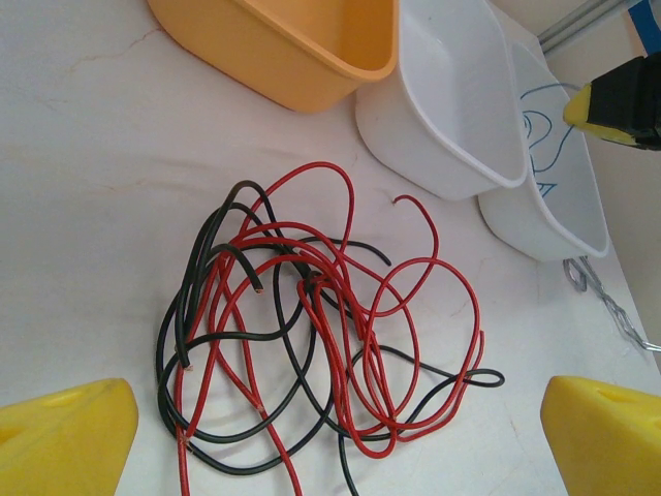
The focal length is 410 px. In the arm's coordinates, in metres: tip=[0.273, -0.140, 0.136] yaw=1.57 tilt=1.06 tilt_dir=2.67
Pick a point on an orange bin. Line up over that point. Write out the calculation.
Orange bin: at (304, 54)
Where the gripper would land: (173, 417)
Offset right in the image ≈ 0.026 m
Offset up in the image ≈ 0.188 m
Image right, in the arm's axes = (cos(yaw), sin(yaw)) = (cos(1.57), sin(1.57)) = (0.001, 1.000)
Image up, in the arm's axes = (-sin(yaw), cos(yaw)) = (-1.000, 0.001)
Move = offset right × image right + offset up × image up = 0.026 × (0.001, 1.000) + 0.188 × (-1.000, 0.001) = (-0.188, 0.026) m
New position = tip + move = (0.273, -0.140) + (-0.188, 0.026) = (0.085, -0.114) m
Distance to move = √((-0.188)² + 0.026²) = 0.190 m
Already lined up (within 0.02 m)? 0.190 ≥ 0.02, so no
